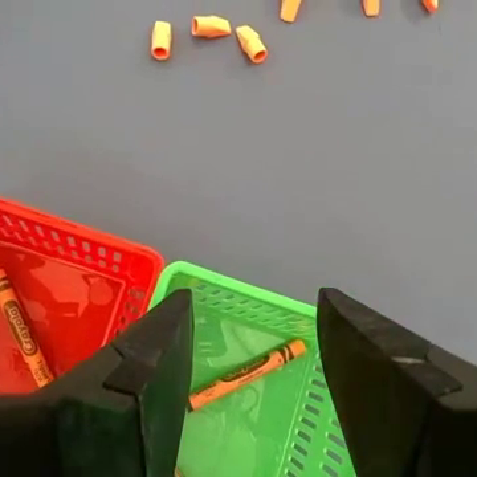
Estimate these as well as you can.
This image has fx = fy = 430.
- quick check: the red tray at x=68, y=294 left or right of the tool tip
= left
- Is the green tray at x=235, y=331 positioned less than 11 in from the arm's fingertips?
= yes
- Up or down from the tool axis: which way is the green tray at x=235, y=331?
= down
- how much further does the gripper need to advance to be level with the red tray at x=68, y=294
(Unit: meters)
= 0.103
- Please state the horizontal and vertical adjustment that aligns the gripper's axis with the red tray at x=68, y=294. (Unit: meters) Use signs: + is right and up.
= (-0.089, -0.052)
